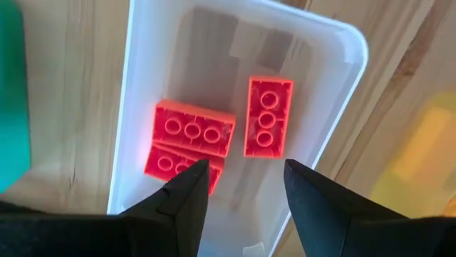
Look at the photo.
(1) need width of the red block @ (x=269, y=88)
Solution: about 3.1 cm
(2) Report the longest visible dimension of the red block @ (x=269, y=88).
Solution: about 6.3 cm
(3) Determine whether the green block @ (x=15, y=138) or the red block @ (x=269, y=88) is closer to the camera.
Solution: the red block
